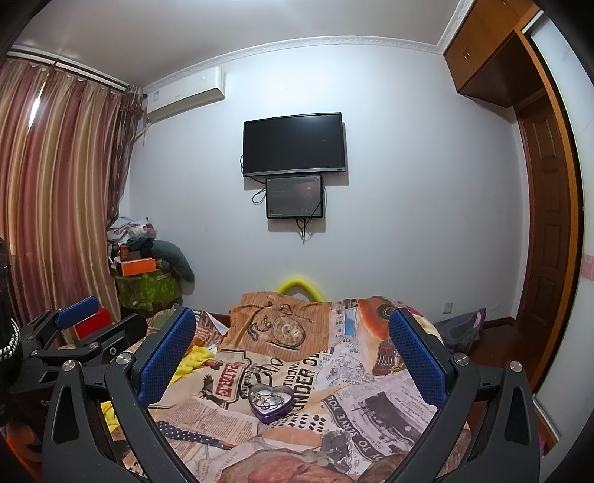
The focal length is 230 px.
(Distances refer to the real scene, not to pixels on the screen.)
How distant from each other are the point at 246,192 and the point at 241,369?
1370mm

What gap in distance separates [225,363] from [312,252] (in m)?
1.160

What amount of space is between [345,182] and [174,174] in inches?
56.97

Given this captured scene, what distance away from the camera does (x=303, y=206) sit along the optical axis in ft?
5.025

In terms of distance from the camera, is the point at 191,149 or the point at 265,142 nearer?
the point at 265,142

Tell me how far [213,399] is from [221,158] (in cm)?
168.3

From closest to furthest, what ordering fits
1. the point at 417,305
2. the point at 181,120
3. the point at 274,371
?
the point at 274,371
the point at 417,305
the point at 181,120

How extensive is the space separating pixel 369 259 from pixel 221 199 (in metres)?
1.202

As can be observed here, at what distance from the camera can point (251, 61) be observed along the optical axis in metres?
1.519

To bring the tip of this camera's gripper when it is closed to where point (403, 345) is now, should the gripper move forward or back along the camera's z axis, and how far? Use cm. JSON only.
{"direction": "back", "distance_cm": 3.9}

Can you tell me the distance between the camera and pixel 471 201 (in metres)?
1.333

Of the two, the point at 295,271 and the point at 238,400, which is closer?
the point at 238,400

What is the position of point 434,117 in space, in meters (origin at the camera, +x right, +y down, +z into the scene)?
(1.129, -0.997, 1.307)

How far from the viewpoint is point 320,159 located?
147.4cm

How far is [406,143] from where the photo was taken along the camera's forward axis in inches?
54.94

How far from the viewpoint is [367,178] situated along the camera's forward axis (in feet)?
4.892

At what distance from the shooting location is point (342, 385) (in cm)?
43.7

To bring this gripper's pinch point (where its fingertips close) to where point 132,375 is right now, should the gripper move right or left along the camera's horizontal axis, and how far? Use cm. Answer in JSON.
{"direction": "left", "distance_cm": 6.0}

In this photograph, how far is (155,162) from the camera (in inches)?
71.83

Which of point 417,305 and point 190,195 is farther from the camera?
point 190,195

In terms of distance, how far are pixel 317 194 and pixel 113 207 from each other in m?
1.898

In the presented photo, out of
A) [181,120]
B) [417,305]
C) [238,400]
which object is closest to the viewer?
[238,400]

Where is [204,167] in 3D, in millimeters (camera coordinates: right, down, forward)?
(-701, -643, 1725)

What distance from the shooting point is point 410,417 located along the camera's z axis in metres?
0.309

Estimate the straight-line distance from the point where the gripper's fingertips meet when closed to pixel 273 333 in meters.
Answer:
0.711

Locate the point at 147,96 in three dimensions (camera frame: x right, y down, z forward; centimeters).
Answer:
(-154.0, -161.6, 172.9)

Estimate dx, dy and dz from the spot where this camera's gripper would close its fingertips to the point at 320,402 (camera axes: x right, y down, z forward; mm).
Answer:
(62, 282, 257)
